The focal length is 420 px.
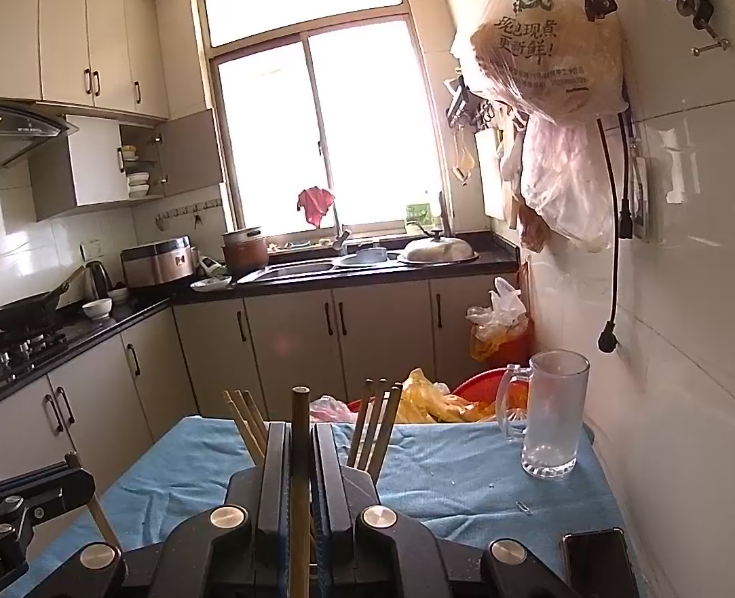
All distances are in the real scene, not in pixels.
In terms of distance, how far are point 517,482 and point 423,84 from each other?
6.525 feet

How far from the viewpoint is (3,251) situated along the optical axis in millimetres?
1267

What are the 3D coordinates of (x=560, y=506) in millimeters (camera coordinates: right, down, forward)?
(250, 245, 431)

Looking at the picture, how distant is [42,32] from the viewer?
103.5 centimetres

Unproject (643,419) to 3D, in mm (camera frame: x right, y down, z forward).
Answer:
(459, 180, 550)

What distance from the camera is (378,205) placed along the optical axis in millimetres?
2158

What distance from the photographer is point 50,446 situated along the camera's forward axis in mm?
935

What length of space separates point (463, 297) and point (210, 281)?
110.2 cm

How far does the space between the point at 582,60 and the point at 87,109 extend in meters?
1.840

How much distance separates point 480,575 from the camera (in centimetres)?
6.7

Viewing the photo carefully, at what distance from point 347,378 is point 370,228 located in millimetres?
851

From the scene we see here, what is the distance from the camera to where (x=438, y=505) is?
0.467m

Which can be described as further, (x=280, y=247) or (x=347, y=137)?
(x=280, y=247)

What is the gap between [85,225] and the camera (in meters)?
1.790

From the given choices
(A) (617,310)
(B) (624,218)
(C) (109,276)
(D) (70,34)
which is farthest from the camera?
(C) (109,276)

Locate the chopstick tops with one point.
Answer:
(377, 420)

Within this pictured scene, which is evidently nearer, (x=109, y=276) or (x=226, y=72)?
(x=109, y=276)

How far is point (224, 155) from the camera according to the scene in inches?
83.84
